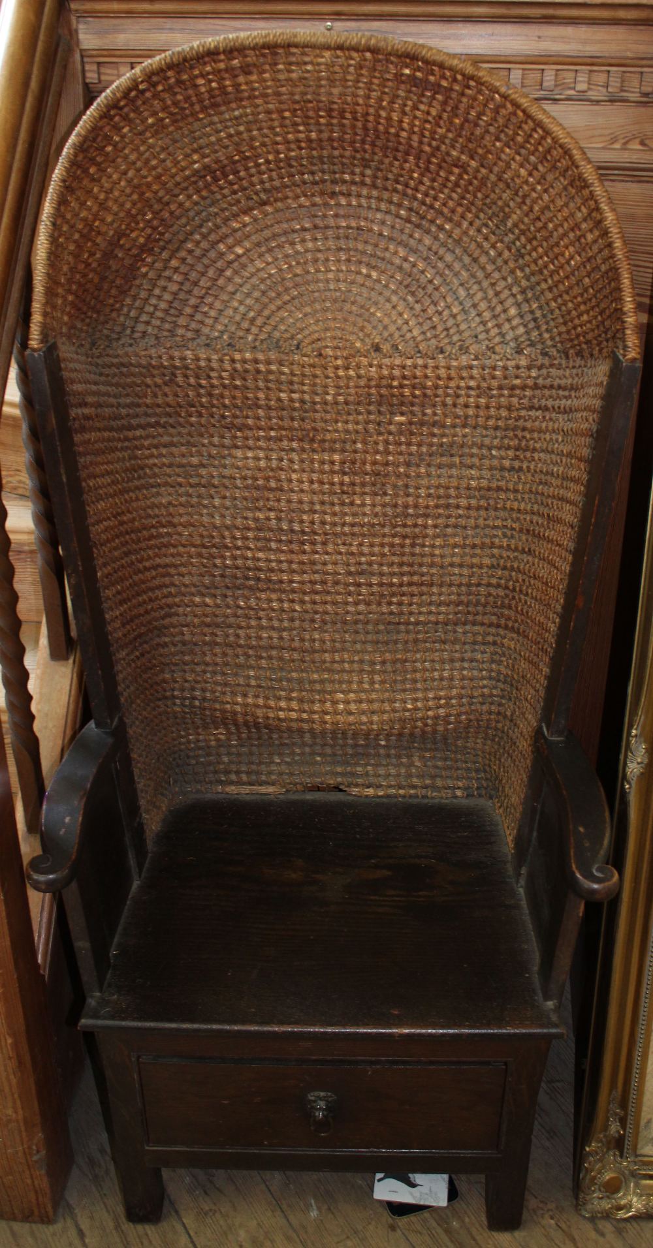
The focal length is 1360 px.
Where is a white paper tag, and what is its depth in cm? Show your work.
Pixel: (412, 1188)
Edges: (375, 1187), (447, 1190)
Size in the image = √((447 − 375)² + (1190 − 1187)²) = 72 px
Real size ≈ 9.0 cm
Distance = focal length × real size / size in the image = 1360 × 9.0 / 72 = 170.0 cm
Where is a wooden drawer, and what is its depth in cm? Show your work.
Pixel: (354, 1107)
Edges: (143, 1102), (501, 1107)
Size in the image = √((501 − 143)² + (1107 − 1102)²) = 358 px
Real size ≈ 40.4 cm
Distance = focal length × real size / size in the image = 1360 × 40.4 / 358 = 153.5 cm
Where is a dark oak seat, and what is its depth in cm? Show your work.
Pixel: (328, 921)
Edges: (123, 921), (527, 921)
Size in the image = 527 − 123 = 404 px
Real size ≈ 47.4 cm
Distance = focal length × real size / size in the image = 1360 × 47.4 / 404 = 159.6 cm
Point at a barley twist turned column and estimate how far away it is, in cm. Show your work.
Pixel: (40, 498)
Edges: (29, 273), (59, 655)
Size in the image = √((59 − 29)² + (655 − 273)²) = 383 px
Real size ≈ 48.1 cm
Distance = focal length × real size / size in the image = 1360 × 48.1 / 383 = 170.8 cm
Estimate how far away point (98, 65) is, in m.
1.694
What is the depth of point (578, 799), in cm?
148.6
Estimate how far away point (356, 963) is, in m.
1.541
